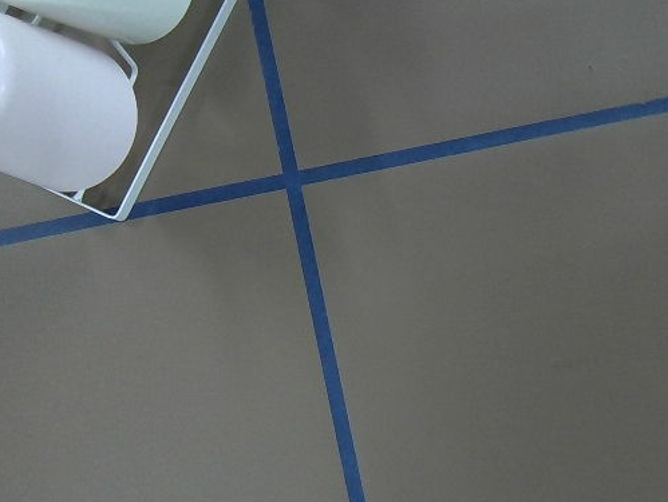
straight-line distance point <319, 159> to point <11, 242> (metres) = 0.20
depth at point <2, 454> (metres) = 0.40
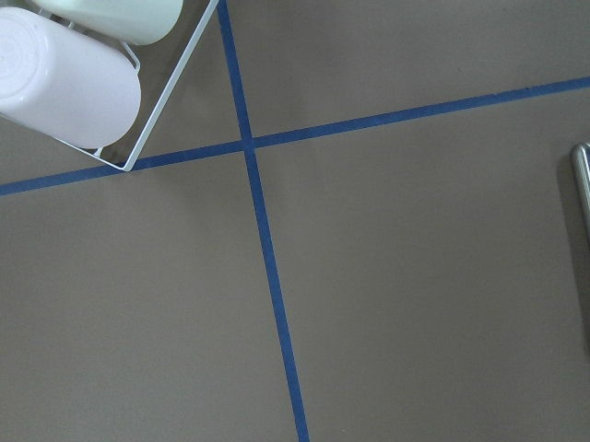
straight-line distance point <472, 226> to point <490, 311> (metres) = 0.08
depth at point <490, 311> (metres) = 0.40
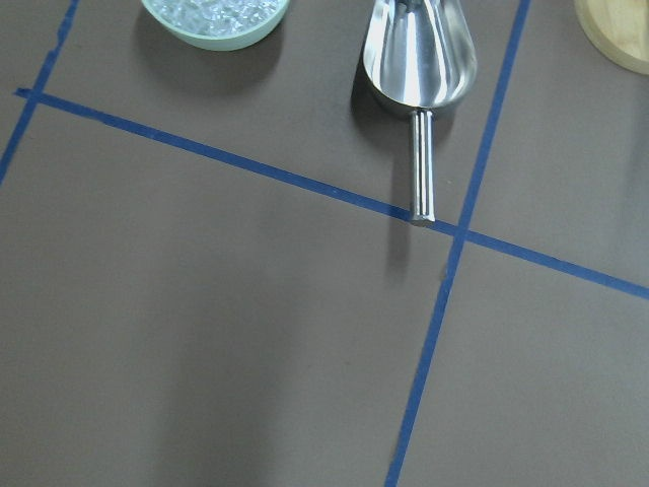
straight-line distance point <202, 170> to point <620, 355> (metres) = 0.40
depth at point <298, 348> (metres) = 0.40
